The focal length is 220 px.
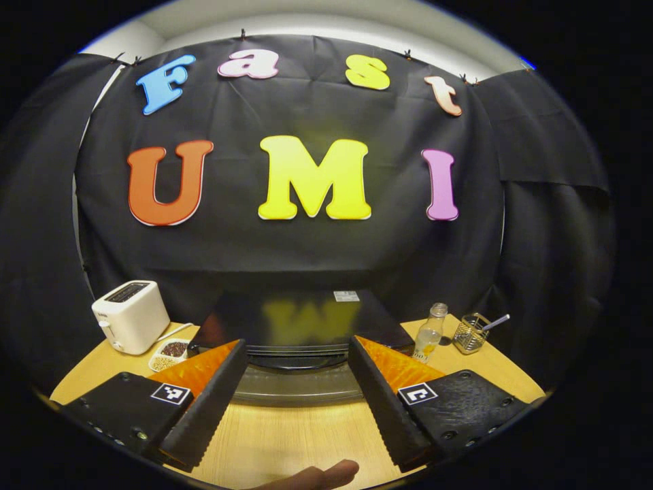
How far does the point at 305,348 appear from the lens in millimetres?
244

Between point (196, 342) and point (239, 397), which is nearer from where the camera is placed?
point (196, 342)

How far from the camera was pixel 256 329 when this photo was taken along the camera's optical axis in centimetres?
27.7

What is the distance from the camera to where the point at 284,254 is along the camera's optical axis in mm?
618

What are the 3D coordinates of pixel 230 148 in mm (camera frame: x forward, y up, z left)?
(545, 330, 276)

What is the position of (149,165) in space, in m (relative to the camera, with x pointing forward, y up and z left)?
(0.468, 0.294, 0.541)

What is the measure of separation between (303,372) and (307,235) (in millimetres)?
459

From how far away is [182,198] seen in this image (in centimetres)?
52.1

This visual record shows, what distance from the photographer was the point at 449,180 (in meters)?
0.67

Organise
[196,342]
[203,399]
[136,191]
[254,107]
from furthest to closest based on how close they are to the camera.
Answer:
[254,107] > [136,191] > [196,342] > [203,399]

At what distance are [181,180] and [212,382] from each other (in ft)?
2.12

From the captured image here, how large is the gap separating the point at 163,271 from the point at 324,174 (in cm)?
60.1

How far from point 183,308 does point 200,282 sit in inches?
5.13

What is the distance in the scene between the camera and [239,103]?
52.7 cm

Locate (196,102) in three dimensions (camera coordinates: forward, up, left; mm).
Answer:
(481, 560, 418)

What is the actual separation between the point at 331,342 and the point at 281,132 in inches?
25.26

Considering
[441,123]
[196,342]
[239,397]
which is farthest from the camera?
[441,123]

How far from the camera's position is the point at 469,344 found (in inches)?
15.95

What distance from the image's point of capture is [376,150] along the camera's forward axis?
643 millimetres

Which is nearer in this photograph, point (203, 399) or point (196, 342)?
point (203, 399)

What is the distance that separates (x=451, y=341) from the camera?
18.82 inches

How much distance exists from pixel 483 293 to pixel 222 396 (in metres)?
1.03

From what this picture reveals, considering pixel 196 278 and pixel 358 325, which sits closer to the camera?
pixel 358 325
